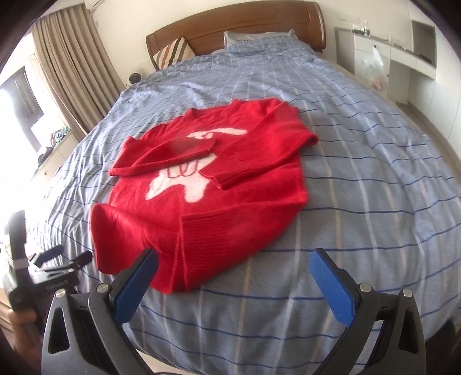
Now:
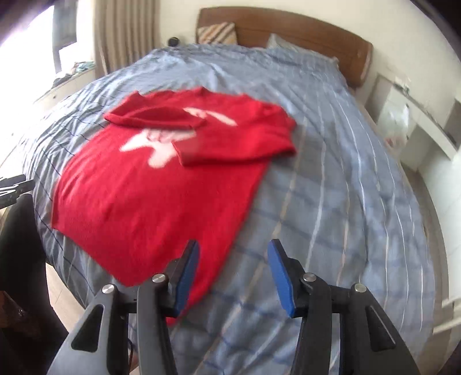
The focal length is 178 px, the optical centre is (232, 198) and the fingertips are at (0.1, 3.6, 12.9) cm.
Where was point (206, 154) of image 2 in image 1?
[239, 170]
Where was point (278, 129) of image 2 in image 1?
[290, 121]
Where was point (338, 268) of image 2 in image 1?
[395, 228]
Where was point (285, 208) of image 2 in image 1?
[334, 194]
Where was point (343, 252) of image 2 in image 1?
[393, 212]
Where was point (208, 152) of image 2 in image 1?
[240, 168]
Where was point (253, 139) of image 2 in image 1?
[273, 140]
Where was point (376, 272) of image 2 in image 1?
[423, 218]
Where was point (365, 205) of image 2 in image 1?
[391, 161]
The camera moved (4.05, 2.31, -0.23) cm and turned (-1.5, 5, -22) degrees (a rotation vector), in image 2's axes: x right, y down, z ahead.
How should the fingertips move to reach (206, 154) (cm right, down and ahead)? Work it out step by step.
In image 1: (239, 170)
Lens distortion: small
Without the rotation = (239, 170) rotated by (1.5, -5, 22) degrees = (235, 167)
Disparity in x = 235 - 206 = 29 px
Pixels from centre = 235 - 232 = 3 px
Depth = (focal length * move right - pixels from centre * move ahead) / disparity = (178 * 4.05 - 3 * (-0.23)) / 29 = (720.9 - (-0.69)) / 29 = 721.59 / 29 = 24.9 cm
Right of the camera: about -3.8 cm
Down from the camera: about -6.3 cm
From the fingertips = (right, down, depth) - fingertips = (-3.8, -6.3, 24.9) - (0.1, 3.6, 12.9) = (-3.9, -9.9, 12.0) cm
If I closed now, would that point be between the fingertips? no
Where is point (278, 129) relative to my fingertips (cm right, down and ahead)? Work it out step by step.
In image 1: (290, 121)
Lens distortion: too large to triangulate
Depth by eye: about 29.2 cm
Right of the camera: about 8.1 cm
Down from the camera: about -12.2 cm
From the fingertips = (right, down, depth) - fingertips = (8.1, -12.2, 29.2) - (0.1, 3.6, 12.9) = (8.0, -15.8, 16.3) cm
If I closed now, would that point be between the fingertips? no
